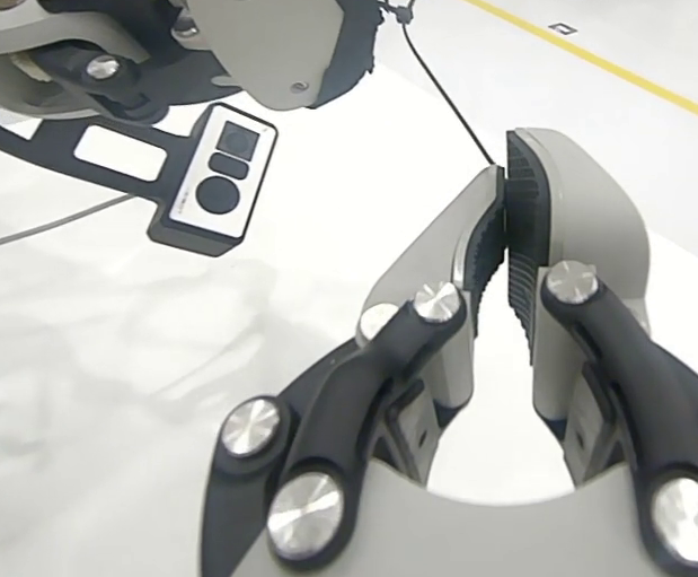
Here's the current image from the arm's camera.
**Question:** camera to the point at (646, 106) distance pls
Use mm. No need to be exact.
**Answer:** I'd say 1730 mm.

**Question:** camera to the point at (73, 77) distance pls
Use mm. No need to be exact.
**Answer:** I'd say 157 mm.

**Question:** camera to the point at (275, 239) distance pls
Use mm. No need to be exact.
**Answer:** I'd say 394 mm.

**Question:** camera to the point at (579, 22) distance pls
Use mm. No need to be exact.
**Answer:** I'd say 2255 mm.

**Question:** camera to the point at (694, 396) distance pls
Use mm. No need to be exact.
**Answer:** I'd say 68 mm.

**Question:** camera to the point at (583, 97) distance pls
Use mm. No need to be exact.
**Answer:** I'd say 1776 mm.

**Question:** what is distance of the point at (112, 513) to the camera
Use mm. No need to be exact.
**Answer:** The point at (112, 513) sits about 291 mm away.

